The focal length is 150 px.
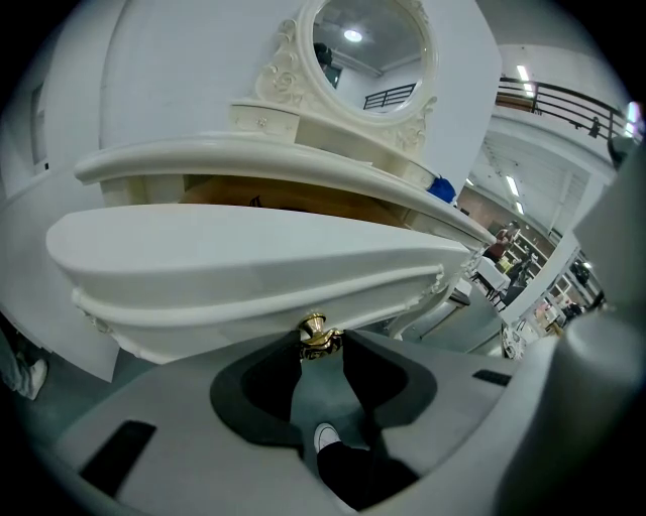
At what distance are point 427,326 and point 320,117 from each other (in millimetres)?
1225

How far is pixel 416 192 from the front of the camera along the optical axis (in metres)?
0.185

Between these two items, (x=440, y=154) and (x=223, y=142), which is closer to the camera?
(x=223, y=142)

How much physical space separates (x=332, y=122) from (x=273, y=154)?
13.90 inches

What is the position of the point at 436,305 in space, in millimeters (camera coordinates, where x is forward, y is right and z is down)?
(559, 502, 208)

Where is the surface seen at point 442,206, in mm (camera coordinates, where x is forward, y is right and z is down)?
(216, 209, -91)

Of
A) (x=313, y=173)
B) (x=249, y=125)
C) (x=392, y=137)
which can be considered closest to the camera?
(x=313, y=173)

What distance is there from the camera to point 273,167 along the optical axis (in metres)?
0.112

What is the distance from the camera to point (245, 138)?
95 mm

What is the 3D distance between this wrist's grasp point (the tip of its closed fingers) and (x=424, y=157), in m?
0.811

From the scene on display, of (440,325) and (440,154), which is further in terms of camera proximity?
(440,325)

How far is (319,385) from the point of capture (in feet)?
1.903

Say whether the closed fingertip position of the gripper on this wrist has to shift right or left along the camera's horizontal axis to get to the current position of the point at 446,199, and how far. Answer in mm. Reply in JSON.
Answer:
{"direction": "right", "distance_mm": 477}

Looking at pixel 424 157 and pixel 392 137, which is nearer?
pixel 392 137

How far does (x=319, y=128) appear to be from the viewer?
13.55 inches

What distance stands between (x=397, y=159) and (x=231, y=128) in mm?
518

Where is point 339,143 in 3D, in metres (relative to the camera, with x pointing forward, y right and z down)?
(0.417, 0.057, -0.367)

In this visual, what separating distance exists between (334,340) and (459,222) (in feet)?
1.149

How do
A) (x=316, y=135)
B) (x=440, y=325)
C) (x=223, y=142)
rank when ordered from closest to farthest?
(x=223, y=142) → (x=316, y=135) → (x=440, y=325)

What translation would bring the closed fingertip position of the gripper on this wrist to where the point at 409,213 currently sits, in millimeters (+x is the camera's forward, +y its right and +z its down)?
(126, 143, -132)

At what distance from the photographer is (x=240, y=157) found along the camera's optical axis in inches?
3.81

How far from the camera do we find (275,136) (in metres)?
0.308

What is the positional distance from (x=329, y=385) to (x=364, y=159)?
3.163ft

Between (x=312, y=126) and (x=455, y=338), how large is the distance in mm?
1699

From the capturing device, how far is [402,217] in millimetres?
248

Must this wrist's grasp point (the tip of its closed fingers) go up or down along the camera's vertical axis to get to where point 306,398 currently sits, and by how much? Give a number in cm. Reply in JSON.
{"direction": "down", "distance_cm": 56.0}

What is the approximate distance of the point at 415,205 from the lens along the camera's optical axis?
0.200 metres
